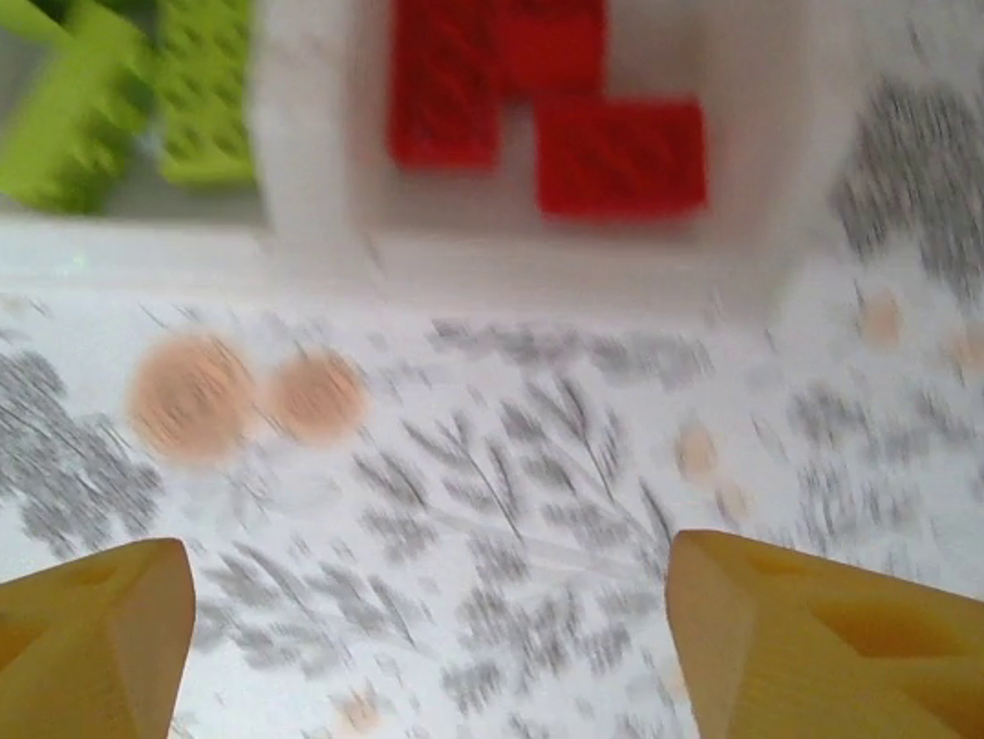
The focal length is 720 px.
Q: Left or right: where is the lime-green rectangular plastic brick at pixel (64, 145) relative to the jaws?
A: Left
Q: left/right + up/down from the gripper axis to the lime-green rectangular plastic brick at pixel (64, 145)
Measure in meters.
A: Left by 0.107m, then up by 0.024m
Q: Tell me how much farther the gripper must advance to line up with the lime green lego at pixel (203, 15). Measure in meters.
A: 0.171m
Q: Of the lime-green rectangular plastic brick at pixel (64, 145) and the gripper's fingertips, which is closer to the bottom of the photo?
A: The gripper's fingertips
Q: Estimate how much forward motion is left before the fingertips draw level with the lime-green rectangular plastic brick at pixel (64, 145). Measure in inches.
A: 5.6in
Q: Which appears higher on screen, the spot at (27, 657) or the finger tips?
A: The finger tips
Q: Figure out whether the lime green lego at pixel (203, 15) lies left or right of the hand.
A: Left
